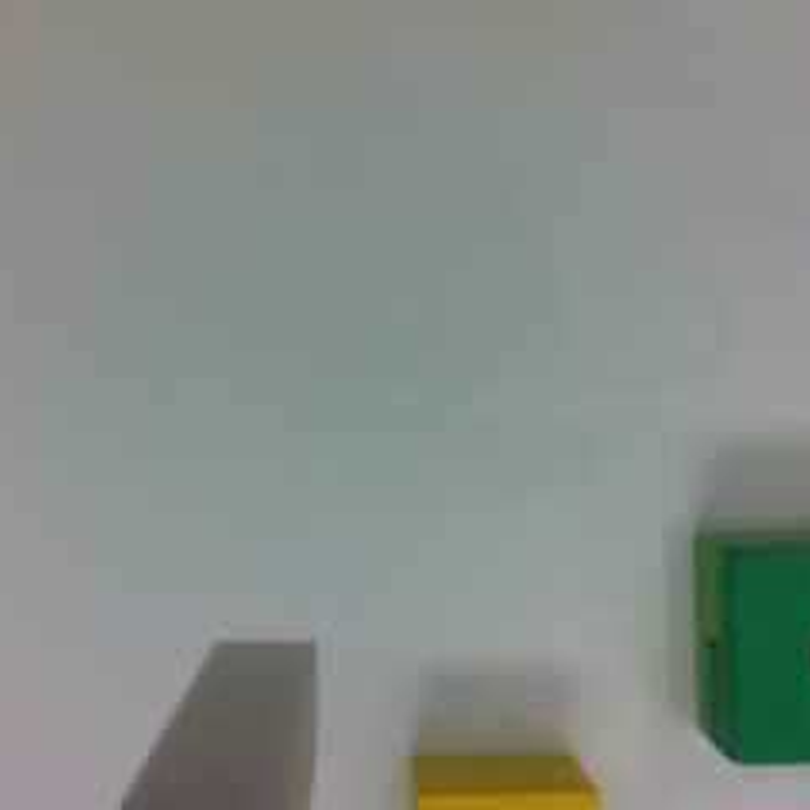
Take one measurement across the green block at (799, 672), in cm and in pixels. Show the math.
Real size ≈ 5.8 cm
Edge pixels: (799, 531), (799, 761)
Apparent size = 761 − 531 = 230 px
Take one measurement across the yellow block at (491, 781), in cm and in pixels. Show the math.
Real size ≈ 4.6 cm
Edge pixels: (413, 781), (588, 781)
Apparent size = 588 − 413 = 175 px
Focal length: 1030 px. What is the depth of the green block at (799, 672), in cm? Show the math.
Distance = focal length × real size ÷ apparent size = 1030 × 5.8 ÷ 230 = 26.0 cm
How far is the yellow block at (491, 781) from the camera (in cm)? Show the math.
Distance = focal length × real size ÷ apparent size = 1030 × 4.6 ÷ 175 = 27.1 cm
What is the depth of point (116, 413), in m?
0.292
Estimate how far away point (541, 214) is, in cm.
29.2
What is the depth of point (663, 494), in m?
0.294
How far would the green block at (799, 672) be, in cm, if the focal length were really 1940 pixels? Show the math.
Distance = focal length × real size ÷ apparent size = 1940 × 5.8 ÷ 230 = 48.9 cm
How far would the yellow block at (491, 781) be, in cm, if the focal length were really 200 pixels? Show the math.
Distance = focal length × real size ÷ apparent size = 200 × 4.6 ÷ 175 = 5.3 cm
